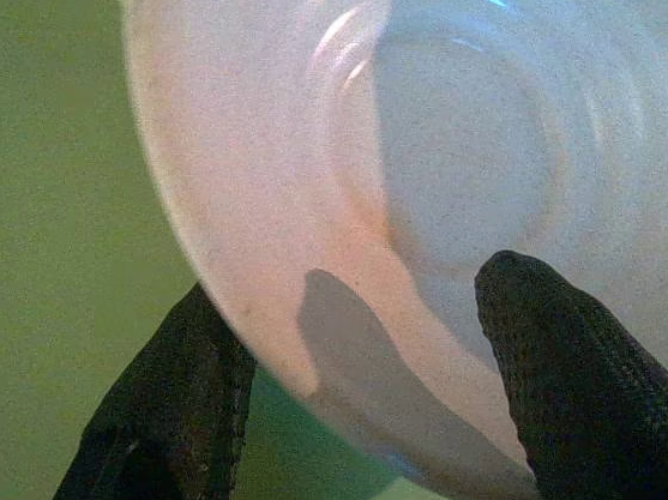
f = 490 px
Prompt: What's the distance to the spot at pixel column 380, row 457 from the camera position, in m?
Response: 0.083 meters.

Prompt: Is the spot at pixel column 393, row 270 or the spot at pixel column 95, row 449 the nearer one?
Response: The spot at pixel column 95, row 449.

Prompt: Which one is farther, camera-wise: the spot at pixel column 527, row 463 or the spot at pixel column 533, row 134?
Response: The spot at pixel column 533, row 134.

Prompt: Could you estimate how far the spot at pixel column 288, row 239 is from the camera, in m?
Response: 0.105 meters.

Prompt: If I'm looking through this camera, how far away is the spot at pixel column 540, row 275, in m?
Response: 0.088 meters.

